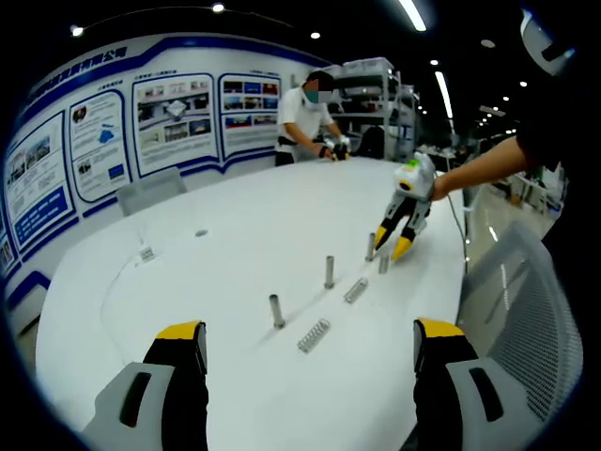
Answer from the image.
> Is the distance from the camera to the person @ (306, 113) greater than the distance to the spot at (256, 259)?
Yes
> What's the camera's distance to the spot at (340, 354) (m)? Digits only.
0.210
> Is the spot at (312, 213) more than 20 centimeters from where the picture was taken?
Yes
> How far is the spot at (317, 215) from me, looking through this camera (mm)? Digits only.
577
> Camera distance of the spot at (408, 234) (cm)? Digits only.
33.6
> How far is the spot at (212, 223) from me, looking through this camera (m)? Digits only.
0.562
